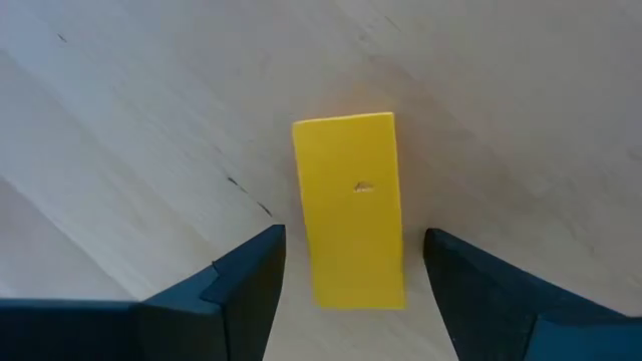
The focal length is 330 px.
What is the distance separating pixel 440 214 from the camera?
4.37 inches

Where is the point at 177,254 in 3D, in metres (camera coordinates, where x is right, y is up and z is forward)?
(-0.061, -0.029, 0.134)

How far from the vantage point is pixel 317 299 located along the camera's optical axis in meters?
0.10

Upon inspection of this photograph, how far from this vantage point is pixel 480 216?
0.11 m

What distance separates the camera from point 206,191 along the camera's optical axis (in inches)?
4.92

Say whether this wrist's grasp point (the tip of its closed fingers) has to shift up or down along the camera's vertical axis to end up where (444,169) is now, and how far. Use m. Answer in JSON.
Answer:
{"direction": "up", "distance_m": 0.024}

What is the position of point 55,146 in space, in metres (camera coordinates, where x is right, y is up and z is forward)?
(-0.112, 0.015, 0.134)

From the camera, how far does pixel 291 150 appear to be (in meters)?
0.12

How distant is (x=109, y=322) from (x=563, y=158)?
117mm

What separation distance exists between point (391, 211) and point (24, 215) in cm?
16.5

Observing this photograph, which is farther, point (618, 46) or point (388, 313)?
point (388, 313)

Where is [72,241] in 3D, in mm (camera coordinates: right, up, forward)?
(-113, -26, 144)

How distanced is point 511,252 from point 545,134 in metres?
0.04

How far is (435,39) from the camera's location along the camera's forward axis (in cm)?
10.2

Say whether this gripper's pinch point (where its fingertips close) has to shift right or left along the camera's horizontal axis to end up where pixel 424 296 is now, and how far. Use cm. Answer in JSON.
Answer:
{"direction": "right", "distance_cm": 2.7}

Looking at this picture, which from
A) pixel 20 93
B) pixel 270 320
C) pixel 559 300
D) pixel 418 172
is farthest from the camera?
pixel 20 93

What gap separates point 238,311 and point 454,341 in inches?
2.29

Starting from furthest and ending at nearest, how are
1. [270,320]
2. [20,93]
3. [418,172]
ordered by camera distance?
[20,93] → [418,172] → [270,320]

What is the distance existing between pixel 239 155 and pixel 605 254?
12.4cm

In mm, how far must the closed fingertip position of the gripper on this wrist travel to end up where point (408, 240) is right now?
20

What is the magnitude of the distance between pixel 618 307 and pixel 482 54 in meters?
0.09

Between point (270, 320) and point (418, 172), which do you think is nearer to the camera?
point (270, 320)

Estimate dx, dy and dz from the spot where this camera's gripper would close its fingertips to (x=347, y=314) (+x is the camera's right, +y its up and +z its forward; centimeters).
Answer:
(-0.1, -3.2, 1.8)

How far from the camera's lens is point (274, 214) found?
0.399 feet

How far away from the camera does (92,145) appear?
13.0 cm

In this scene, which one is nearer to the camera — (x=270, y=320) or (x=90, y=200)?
(x=270, y=320)

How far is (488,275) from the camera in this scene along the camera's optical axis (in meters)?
0.07
